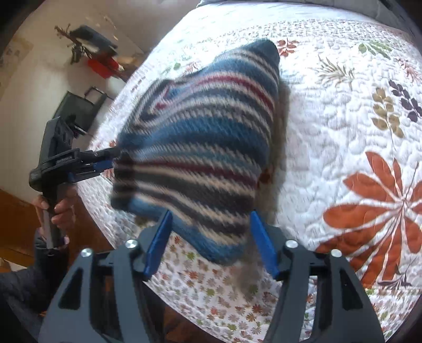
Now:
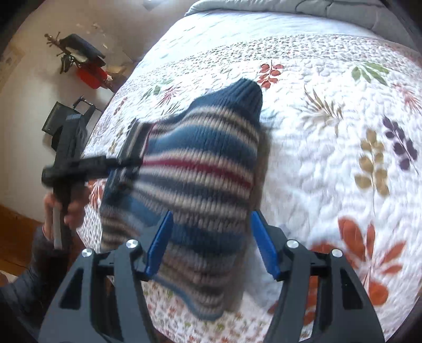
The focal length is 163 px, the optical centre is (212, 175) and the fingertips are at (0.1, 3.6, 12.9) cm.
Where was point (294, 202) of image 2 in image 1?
[324, 137]
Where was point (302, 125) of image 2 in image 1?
[320, 80]
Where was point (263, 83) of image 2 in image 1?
[282, 53]
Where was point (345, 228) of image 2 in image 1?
[373, 161]
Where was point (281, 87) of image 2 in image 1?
[298, 56]
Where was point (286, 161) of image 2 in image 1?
[311, 105]
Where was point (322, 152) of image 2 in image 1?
[341, 99]
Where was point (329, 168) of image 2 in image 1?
[349, 112]
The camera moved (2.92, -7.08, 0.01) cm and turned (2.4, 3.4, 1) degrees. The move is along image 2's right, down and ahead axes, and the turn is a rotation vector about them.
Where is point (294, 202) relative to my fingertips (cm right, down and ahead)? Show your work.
Match in image 1: (324, 137)
Lens distortion: too large to triangulate
Depth by eye ≈ 16.5 cm
Right of the camera ≈ 9.3 cm
Down from the camera ≈ 3.1 cm
Offset = (right, down, depth) − fingertips = (9.3, 3.1, 16.5) − (0.1, 3.6, 12.9) = (9.2, -0.5, 3.6) cm
Between the fingers? no
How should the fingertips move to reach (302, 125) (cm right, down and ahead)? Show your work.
Match in image 1: (320, 80)
Lens distortion: too large to triangulate
Depth by eye ≈ 18.9 cm
Right of the camera ≈ 12.3 cm
Down from the camera ≈ -6.7 cm
Offset = (right, down, depth) − fingertips = (12.3, -6.7, 18.9) − (0.1, 3.6, 12.9) = (12.2, -10.3, 6.0) cm
Between the fingers? no
